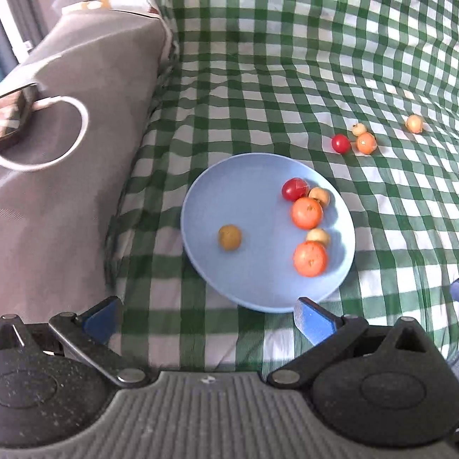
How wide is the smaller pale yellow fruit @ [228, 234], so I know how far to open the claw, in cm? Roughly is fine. approx. 2 cm
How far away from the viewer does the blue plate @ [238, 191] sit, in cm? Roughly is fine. approx. 30 cm
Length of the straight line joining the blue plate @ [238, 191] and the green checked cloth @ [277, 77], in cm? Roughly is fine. approx. 30 cm
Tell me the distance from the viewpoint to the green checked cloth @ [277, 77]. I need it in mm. approx. 431 mm
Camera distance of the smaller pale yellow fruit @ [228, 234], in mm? approx. 260 mm
